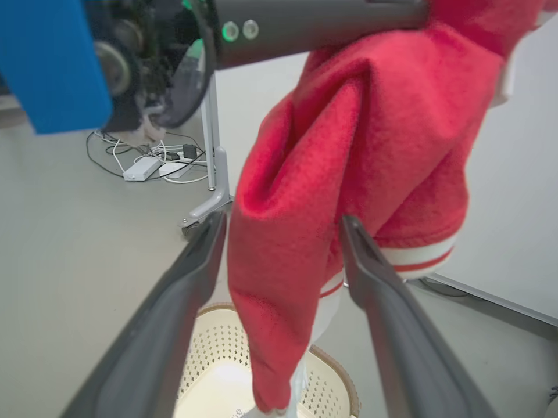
How far is the hanging cloth at 379,116 from where the picture was taken? Answer: 8.3 centimeters
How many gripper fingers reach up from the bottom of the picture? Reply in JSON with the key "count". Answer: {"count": 2}
For the log: distance between the hanging cloth at 379,116 and the spot at pixel 131,171? Answer: 133.6 centimeters
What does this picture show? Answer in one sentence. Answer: It shows red cloth with white trim hanging by a gripper's fingers, above a pale perforated basket on a grey floor.
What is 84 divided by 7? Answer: 84 divided by 7 is 12.
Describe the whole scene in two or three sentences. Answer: A gripper with two dark fingers is at a piece of red fabric with white trim, which hangs down in the middle of the view. Below it, a cream-coloured basket with small holes sits on a grey floor. In the background there are white walls, a stand on a wheel, and some cables with power strips on the floor.
